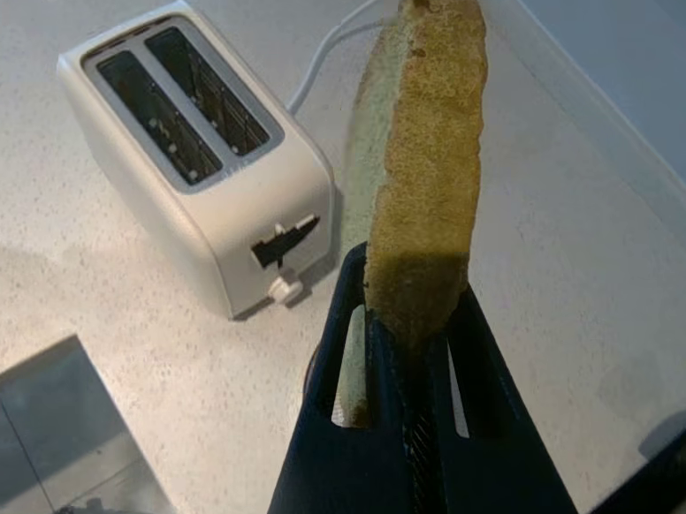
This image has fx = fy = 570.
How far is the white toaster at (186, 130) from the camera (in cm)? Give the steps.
Real size ≈ 24.3 cm
Edge pixels: (109, 31), (298, 274)
Size in the image = √((298 − 109)² + (274 − 31)²) = 308 px
Distance = focal length × real size ÷ size in the image = 570 × 24.3 ÷ 308 = 45.0 cm
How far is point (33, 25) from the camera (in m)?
0.626
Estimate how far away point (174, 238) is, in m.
0.422
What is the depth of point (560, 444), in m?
0.537
